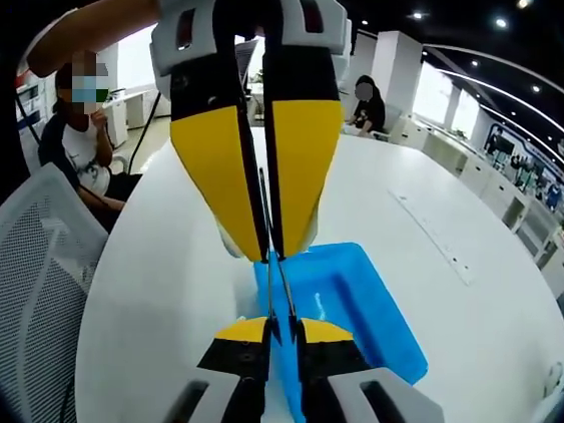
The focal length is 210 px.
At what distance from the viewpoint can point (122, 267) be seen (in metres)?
0.215

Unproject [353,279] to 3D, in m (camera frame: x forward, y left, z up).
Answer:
(0.229, -0.083, -0.078)

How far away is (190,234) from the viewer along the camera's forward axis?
11.10 inches

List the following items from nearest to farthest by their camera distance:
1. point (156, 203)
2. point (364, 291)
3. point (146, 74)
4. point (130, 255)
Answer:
point (364, 291), point (130, 255), point (156, 203), point (146, 74)

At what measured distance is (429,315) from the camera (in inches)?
8.20

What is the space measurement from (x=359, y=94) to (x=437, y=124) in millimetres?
3645

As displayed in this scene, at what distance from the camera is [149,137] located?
2.716m

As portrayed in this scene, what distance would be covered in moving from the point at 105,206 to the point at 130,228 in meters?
0.518

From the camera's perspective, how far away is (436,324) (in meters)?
0.196

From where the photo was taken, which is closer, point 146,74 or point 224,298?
point 224,298

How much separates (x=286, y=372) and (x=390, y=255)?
0.237 metres

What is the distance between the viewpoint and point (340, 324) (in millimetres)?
198

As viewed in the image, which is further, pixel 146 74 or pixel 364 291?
pixel 146 74

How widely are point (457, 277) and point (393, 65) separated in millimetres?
4201

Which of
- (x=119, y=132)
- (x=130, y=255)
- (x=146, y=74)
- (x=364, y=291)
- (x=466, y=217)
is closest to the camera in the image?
(x=364, y=291)

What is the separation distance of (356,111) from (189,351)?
8.122ft

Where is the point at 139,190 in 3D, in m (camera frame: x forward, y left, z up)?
(0.354, 0.283, 0.045)

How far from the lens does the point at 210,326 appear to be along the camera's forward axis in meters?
0.183

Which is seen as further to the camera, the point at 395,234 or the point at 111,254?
the point at 395,234

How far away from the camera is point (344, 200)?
403mm

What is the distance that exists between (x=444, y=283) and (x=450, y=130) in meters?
5.798

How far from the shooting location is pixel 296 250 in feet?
0.211

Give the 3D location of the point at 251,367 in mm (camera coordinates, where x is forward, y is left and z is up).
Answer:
(60, 11, -55)
